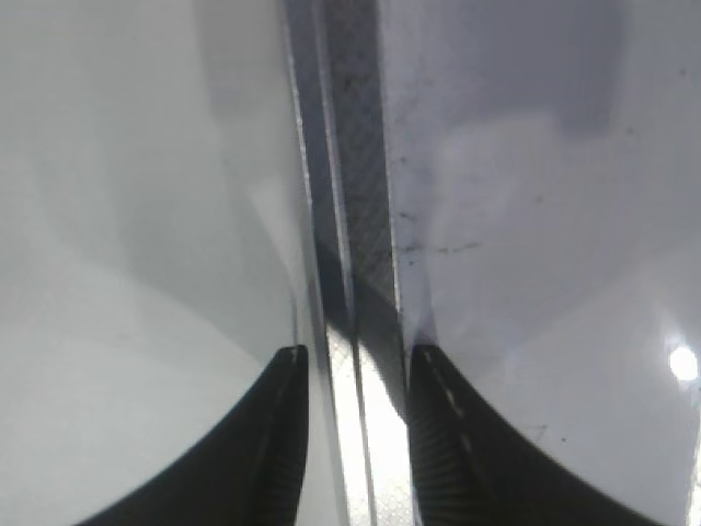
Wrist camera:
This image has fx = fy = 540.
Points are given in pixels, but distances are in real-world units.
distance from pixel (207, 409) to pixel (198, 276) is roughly 35 millimeters
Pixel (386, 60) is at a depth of 98 millimeters.
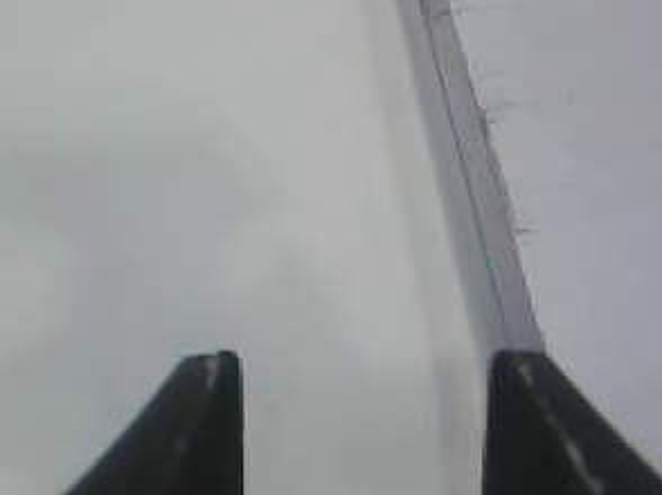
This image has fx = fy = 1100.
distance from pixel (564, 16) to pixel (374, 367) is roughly 158 millimeters
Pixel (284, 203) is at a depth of 382 millimeters.
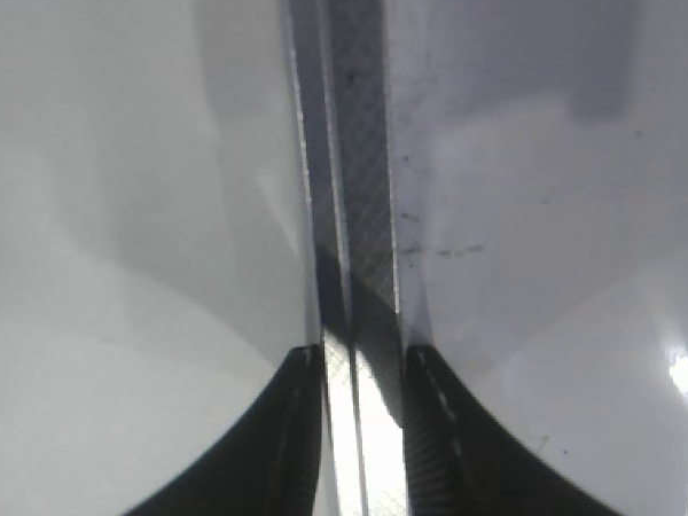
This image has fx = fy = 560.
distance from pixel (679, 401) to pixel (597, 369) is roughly 24 millimeters
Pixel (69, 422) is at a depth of 128 millimeters.
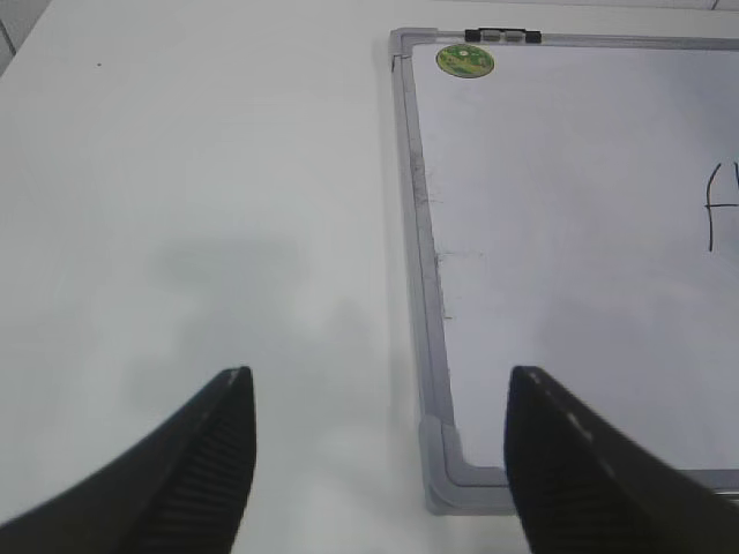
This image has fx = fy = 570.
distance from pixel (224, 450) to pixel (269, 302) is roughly 274 millimeters
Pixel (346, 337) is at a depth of 356 millimeters.
